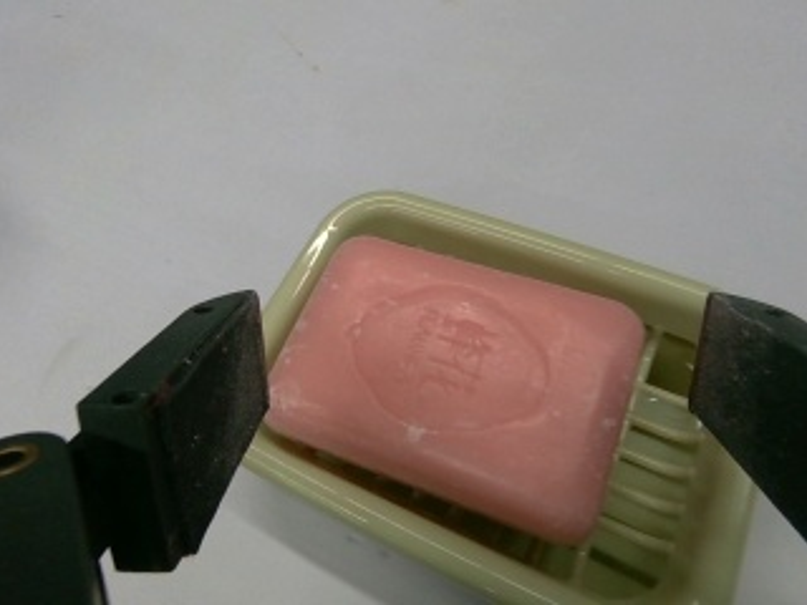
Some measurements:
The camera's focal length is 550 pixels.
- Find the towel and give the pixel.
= towel not found
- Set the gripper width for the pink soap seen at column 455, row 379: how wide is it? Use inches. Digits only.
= 2.0
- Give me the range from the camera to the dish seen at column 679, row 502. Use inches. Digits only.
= 4.7
